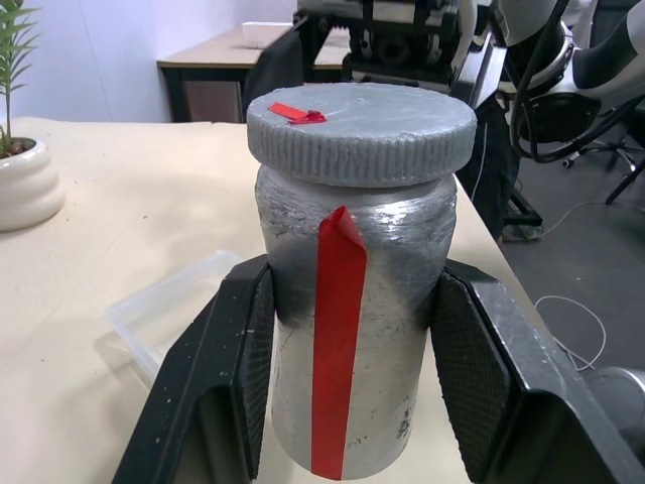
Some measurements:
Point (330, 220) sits 0.071 m from the camera.
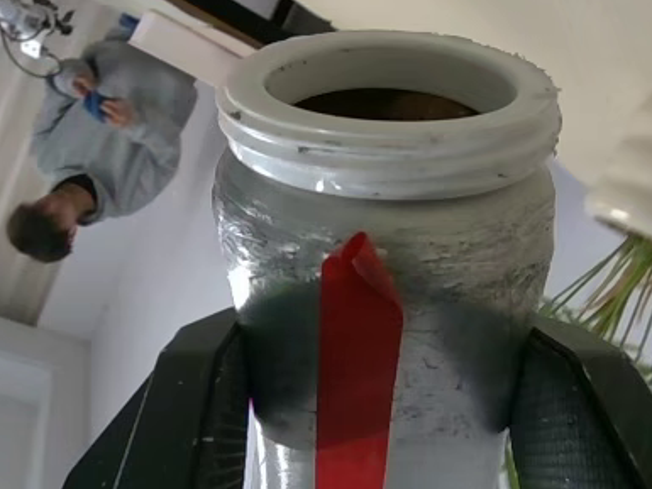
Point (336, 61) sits 0.089 m from the camera.
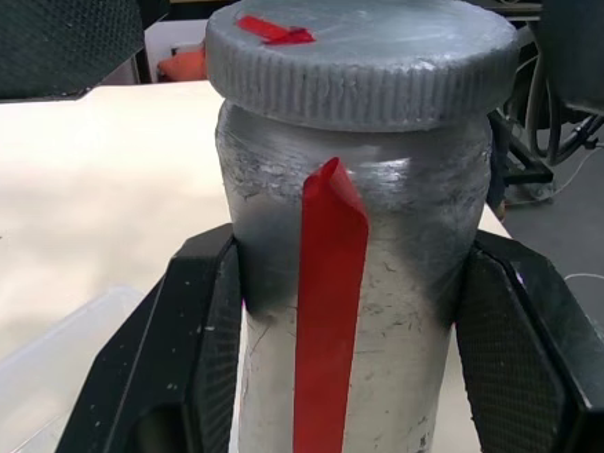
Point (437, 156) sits 0.071 m from the camera.
